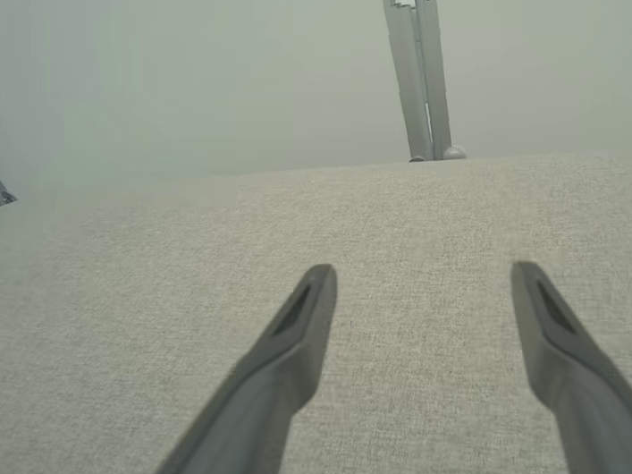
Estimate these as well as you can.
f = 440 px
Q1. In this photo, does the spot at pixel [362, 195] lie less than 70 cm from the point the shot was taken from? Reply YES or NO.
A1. YES

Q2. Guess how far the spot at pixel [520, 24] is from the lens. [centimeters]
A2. 57.5 cm

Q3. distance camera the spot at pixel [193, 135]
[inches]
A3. 34.7 in

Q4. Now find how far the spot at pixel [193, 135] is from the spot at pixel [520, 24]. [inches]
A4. 23.7 in

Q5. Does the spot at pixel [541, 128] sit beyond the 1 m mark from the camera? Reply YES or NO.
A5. NO

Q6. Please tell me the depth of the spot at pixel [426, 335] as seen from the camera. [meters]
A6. 0.224 m

